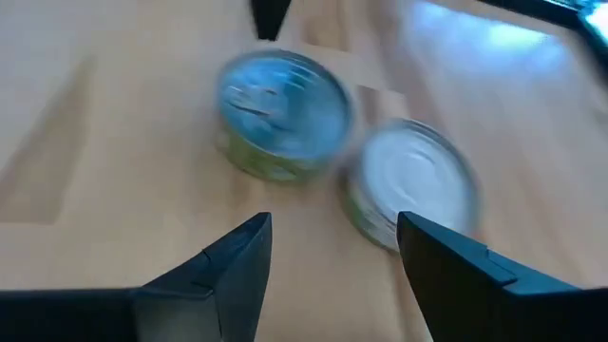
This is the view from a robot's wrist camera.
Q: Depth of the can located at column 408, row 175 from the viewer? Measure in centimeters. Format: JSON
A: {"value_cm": 18.9}
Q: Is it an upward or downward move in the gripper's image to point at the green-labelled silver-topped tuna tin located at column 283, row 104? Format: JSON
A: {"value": "up"}
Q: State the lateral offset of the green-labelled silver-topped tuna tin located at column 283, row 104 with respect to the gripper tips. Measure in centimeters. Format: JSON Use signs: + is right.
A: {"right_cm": -2.8}
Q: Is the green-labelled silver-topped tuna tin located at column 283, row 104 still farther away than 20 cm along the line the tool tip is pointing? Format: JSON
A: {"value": false}
